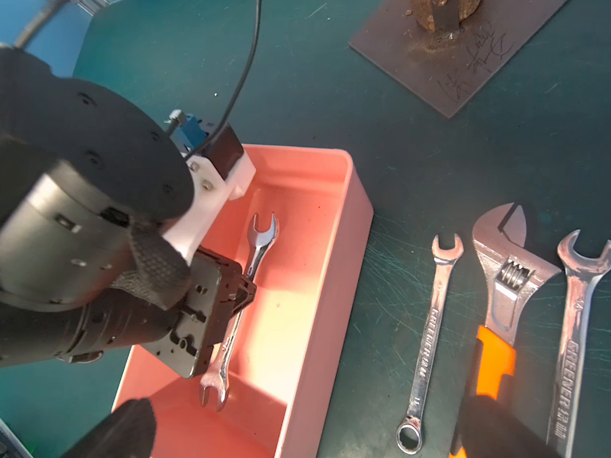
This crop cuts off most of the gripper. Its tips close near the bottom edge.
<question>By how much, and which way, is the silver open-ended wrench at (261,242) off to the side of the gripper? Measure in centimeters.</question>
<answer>left by 3.8cm</answer>
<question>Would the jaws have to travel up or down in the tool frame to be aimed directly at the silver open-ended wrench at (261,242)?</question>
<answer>down</answer>
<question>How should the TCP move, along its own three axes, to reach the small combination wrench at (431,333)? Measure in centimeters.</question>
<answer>right by 9.9cm, down by 8.0cm, forward by 13.0cm</answer>
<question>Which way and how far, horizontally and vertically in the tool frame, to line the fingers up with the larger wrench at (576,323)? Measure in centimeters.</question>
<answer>right by 17.7cm, down by 5.0cm</answer>
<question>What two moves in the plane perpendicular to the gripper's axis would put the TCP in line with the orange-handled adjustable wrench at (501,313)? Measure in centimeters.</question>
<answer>right by 14.0cm, down by 5.6cm</answer>
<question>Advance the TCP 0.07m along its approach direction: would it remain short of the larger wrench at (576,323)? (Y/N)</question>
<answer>Y</answer>
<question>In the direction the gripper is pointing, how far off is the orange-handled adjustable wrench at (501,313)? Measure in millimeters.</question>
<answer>122mm</answer>
